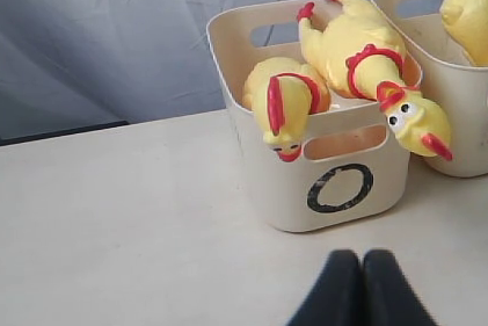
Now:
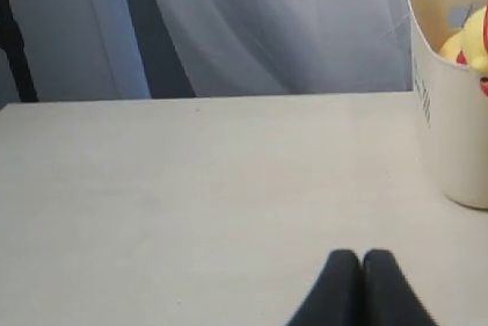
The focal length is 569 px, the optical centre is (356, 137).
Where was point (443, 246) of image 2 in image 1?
[270, 278]
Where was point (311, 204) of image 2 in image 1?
[134, 259]
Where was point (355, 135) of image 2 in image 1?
[174, 168]
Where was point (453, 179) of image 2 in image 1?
[273, 210]
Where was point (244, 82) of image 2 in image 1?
[46, 106]
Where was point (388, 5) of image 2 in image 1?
[193, 17]
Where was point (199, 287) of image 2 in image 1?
out of view
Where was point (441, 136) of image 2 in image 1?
[254, 174]
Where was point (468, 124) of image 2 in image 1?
[277, 165]
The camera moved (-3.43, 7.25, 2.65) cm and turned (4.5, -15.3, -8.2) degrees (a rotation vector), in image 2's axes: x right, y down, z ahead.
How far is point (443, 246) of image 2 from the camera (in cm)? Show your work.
In image 1: (270, 278)
Lens distortion: small
With the camera's turn undone = (270, 278) rotated by (-4.5, 15.3, 8.2) degrees = (399, 322)
Parallax in y = 322 − 246 = 76 px
Pixels from centre = 322 − 137 = 185 px
Depth = (focal length × move down − pixels from centre × move ahead) ÷ parallax = (569 × 7.25 − 185 × 2.65) ÷ 76 = (4125.25 − 490.25) ÷ 76 = 3635 ÷ 76 = 47.8 cm
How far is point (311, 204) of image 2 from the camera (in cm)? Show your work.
In image 1: (134, 259)
Lens distortion: small
With the camera's turn undone = (134, 259) rotated by (-4.5, 15.3, 8.2) degrees = (276, 276)
Parallax in y = 276 − 204 = 72 px
Pixels from centre = 276 − 137 = 139 px
Depth = (focal length × move down − pixels from centre × move ahead) ÷ parallax = (569 × 7.25 − 139 × 2.65) ÷ 72 = (4125.25 − 368.35) ÷ 72 = 3756.9 ÷ 72 = 52.2 cm
